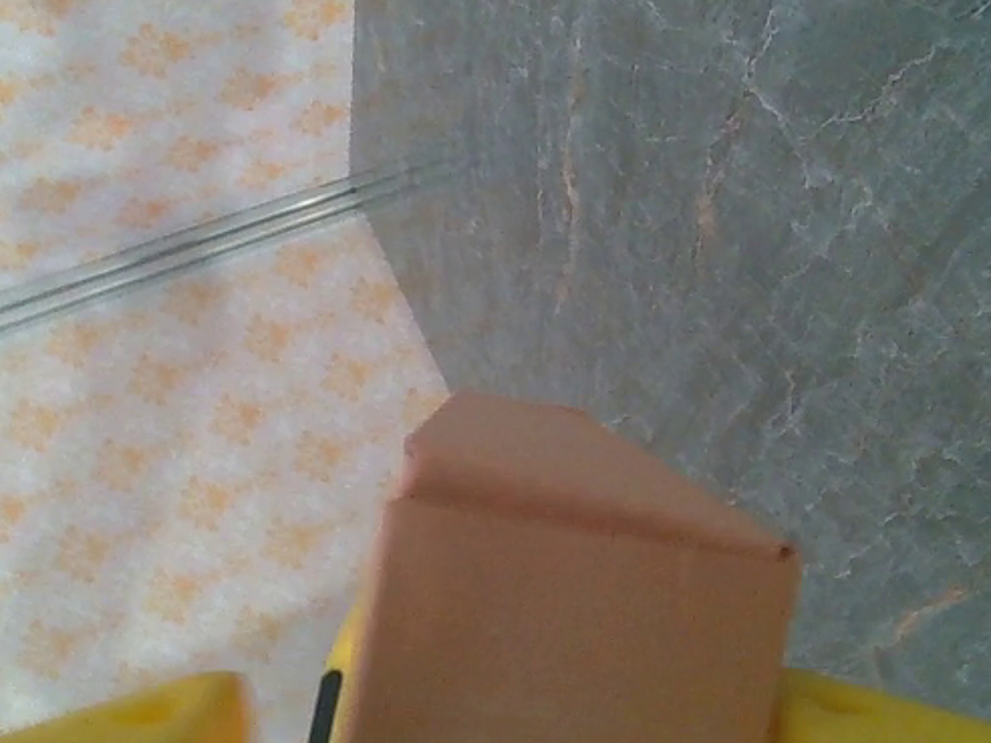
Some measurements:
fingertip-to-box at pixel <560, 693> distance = 2.0 cm.
